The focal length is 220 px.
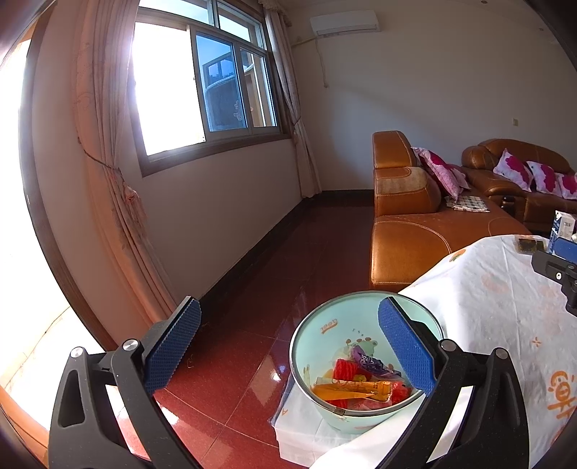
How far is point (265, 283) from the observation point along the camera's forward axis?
150.1cm

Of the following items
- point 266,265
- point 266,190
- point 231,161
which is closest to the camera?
point 231,161

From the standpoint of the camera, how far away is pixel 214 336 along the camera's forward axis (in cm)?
107.9

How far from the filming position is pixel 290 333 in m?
1.056

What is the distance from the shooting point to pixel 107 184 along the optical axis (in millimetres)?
596

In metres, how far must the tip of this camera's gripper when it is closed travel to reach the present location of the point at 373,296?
0.277

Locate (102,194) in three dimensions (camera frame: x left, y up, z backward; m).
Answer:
(0.688, 0.156, -0.595)

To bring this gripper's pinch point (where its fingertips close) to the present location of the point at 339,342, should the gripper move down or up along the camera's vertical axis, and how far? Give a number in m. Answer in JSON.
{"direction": "down", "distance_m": 0.170}

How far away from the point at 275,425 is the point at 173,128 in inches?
54.80

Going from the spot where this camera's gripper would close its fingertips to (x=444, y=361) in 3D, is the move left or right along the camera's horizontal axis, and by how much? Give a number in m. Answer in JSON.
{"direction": "right", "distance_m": 0.058}

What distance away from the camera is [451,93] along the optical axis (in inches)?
65.52

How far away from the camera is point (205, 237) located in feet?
4.160

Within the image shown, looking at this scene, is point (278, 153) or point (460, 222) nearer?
point (460, 222)

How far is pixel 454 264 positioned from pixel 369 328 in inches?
8.80

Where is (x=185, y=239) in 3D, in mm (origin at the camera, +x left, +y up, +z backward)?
(563, -11, -1119)

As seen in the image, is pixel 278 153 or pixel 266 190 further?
pixel 278 153

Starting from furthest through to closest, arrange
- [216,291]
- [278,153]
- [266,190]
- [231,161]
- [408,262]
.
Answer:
[278,153] > [266,190] > [231,161] > [216,291] > [408,262]

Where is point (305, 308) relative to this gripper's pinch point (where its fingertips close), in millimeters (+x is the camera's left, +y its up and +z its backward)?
(-92, -369, -1081)

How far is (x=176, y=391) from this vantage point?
742 millimetres

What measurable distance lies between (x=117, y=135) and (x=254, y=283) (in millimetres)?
1232

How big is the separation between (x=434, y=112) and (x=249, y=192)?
2295 mm

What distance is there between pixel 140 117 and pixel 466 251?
138.0cm

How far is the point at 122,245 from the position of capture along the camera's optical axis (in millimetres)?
664

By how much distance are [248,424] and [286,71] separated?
2.848 metres

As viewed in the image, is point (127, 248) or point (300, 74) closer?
point (127, 248)

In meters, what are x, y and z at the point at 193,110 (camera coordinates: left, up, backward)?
(0.608, 0.808, -1.164)

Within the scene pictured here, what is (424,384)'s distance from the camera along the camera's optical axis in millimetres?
59
